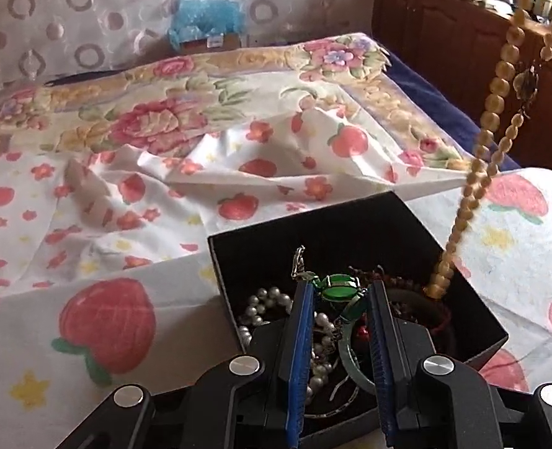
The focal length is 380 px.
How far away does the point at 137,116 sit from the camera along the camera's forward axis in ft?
3.218

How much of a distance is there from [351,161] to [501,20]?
108.4cm

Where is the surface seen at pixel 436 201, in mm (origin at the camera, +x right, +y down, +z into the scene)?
(144, -20, 321)

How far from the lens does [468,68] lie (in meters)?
1.387

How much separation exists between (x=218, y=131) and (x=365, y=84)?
1.660 feet

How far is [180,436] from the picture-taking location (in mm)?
69

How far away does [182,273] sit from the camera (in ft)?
0.893

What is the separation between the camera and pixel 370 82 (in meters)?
1.102

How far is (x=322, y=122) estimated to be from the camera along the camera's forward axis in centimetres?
75.2

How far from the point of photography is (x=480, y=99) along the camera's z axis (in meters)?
1.376

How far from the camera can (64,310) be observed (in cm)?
24.7

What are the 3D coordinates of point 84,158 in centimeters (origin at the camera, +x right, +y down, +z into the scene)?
(-46.4, -14.5, 82.0)

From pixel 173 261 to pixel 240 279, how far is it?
68 millimetres

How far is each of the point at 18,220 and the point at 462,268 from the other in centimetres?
77.8

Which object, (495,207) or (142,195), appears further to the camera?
(142,195)

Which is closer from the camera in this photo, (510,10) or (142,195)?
(142,195)

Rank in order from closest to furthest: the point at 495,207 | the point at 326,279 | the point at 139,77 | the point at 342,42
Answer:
the point at 326,279 < the point at 495,207 < the point at 139,77 < the point at 342,42

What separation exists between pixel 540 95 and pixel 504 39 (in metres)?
0.277

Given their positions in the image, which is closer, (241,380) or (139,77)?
(241,380)

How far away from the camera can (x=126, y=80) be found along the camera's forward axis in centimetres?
111.2

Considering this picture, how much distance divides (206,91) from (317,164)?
485 mm

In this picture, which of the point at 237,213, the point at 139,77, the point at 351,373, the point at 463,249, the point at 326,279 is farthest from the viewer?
the point at 139,77

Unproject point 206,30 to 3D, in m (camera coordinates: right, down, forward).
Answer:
(-0.366, -0.923, 1.662)
